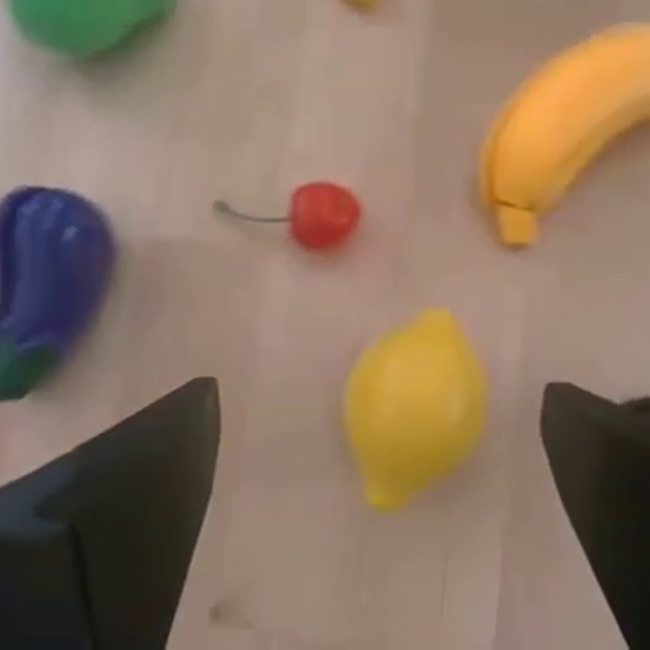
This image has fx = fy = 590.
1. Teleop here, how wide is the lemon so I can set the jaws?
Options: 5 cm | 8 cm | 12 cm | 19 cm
5 cm
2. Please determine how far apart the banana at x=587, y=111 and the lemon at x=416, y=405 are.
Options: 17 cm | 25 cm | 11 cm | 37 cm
11 cm
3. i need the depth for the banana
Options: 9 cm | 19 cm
19 cm
